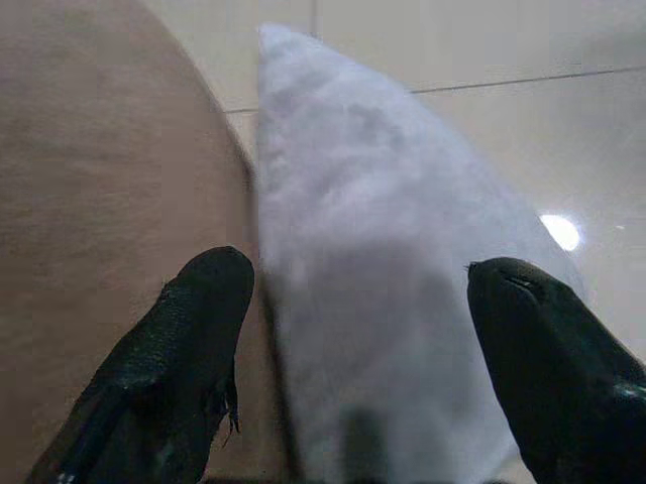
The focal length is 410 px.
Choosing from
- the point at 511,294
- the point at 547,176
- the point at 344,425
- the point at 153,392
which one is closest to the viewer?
the point at 153,392

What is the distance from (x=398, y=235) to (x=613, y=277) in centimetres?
44.5

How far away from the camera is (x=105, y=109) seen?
0.547 feet

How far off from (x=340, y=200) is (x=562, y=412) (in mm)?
132

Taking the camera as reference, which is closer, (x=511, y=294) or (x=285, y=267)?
(x=511, y=294)

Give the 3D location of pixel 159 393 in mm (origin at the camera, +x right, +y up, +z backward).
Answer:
(-24, -22, -61)

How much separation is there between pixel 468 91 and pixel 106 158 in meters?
0.579

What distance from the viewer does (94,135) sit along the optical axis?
159mm

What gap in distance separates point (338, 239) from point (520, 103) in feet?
1.766

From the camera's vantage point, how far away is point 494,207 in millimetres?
193

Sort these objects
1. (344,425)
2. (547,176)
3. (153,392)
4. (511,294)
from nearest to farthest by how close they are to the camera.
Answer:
(153,392)
(511,294)
(344,425)
(547,176)

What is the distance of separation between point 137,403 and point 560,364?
66 mm

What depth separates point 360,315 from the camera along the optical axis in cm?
15.6

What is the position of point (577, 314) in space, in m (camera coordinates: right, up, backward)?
(0.044, -0.013, -0.072)

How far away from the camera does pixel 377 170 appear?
0.189m

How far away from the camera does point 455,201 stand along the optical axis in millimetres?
183

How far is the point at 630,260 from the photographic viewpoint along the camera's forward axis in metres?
0.488

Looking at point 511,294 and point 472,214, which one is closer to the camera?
point 511,294

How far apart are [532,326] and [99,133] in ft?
0.536

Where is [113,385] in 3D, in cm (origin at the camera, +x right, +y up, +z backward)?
(-3.1, -2.1, -6.0)

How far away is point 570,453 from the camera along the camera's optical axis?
0.064m

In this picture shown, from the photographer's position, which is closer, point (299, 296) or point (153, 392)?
point (153, 392)

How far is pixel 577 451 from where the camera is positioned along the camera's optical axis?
6.3 centimetres
